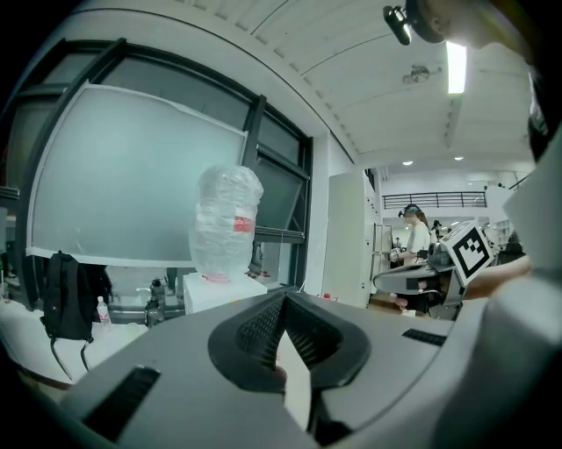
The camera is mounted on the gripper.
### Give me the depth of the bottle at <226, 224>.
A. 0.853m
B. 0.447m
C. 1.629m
B. 0.447m

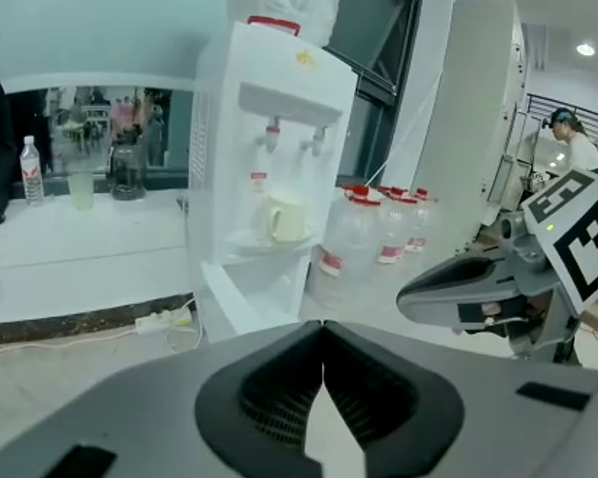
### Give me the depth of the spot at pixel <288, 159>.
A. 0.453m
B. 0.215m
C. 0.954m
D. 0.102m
A. 0.453m

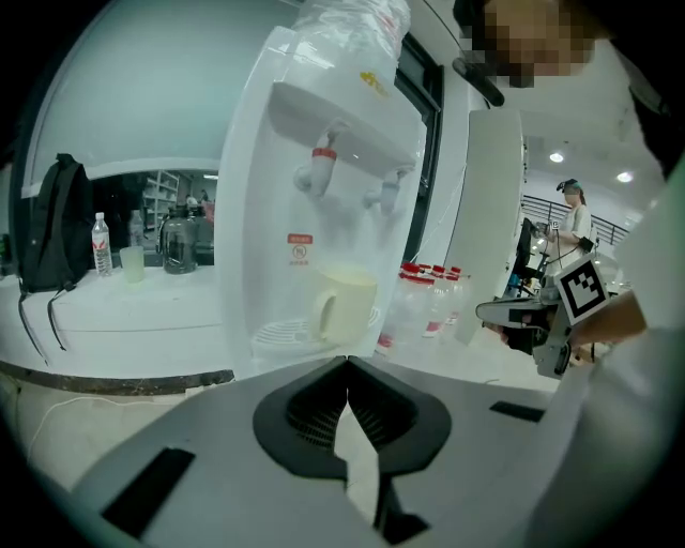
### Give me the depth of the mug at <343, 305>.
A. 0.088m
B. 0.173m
B. 0.173m

